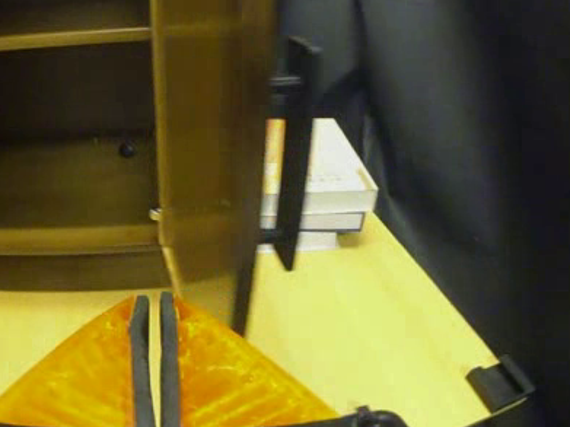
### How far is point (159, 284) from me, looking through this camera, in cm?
61.4cm

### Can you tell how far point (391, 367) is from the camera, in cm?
49.4cm

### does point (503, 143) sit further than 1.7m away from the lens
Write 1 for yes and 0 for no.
0

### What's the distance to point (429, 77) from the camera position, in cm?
91.7cm

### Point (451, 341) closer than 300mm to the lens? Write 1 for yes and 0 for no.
0

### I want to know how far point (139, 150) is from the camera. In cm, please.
72.1cm

